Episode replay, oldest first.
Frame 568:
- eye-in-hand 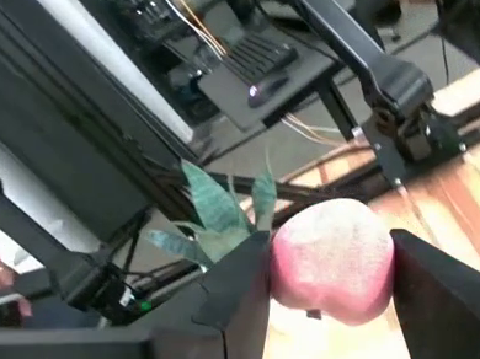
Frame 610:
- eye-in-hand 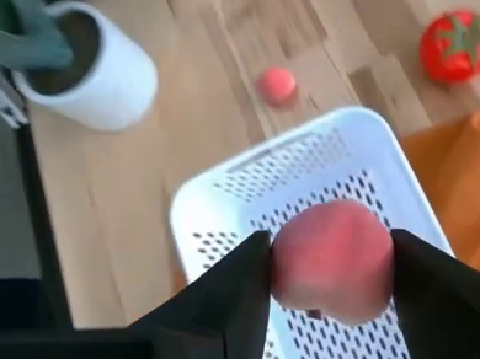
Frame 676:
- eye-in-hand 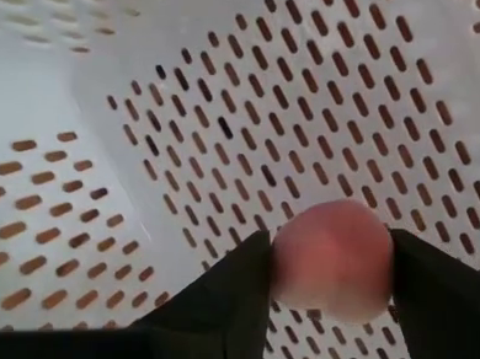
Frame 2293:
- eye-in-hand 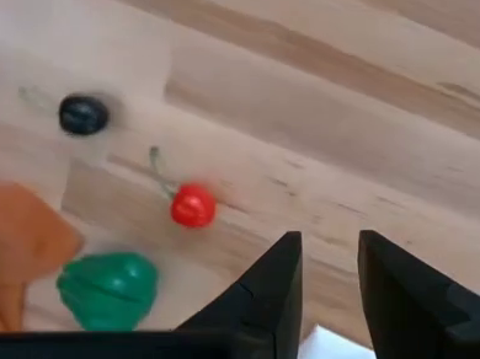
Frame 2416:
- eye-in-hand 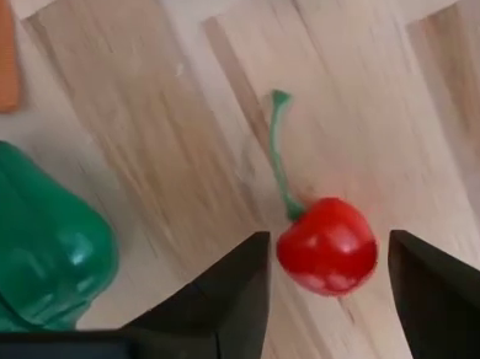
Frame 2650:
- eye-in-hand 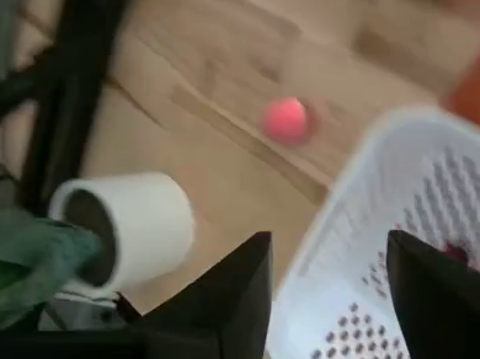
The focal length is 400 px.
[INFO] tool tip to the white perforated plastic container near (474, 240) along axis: 4.2in
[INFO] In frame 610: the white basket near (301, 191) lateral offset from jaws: 0.3in left
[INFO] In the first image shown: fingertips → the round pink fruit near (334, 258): 0.6in
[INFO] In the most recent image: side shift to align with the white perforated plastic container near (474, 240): 3.6in right
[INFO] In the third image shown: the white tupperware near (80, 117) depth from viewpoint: 5.5in
